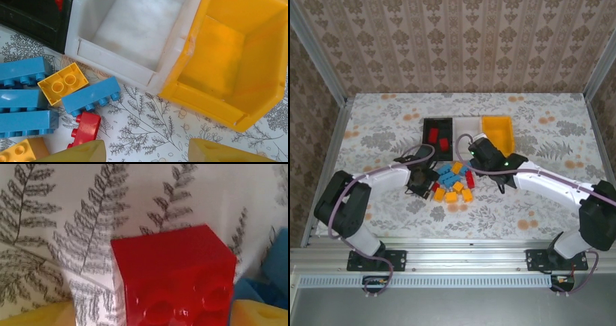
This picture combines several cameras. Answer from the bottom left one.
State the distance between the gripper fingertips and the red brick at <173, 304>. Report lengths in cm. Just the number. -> 1.7
